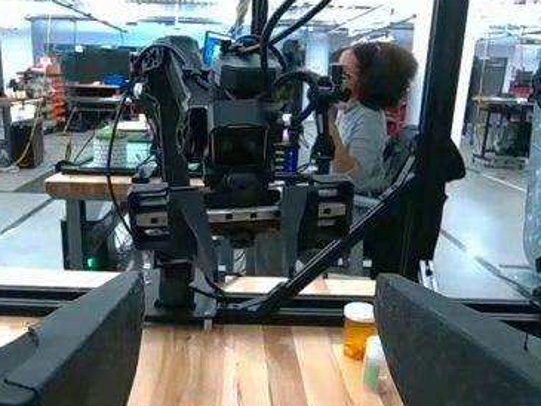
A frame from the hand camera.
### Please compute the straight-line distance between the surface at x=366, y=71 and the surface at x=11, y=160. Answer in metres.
About 4.98 metres

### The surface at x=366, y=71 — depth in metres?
About 1.75 metres

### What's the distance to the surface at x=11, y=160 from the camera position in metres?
About 5.39 metres

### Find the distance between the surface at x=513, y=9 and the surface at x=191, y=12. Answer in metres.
About 3.30 metres

